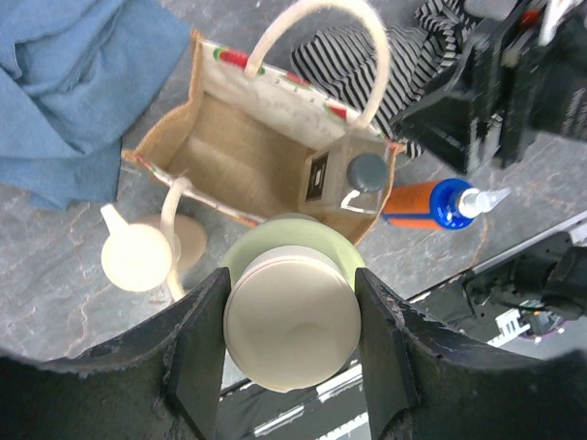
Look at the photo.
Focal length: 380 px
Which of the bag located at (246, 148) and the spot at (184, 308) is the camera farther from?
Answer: the bag located at (246, 148)
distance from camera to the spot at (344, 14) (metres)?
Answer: 0.505 metres
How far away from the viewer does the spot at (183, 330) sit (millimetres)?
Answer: 85 millimetres
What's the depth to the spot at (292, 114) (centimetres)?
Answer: 41.8 centimetres
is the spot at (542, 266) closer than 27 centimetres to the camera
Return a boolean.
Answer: false
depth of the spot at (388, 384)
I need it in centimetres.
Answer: 8.6 centimetres
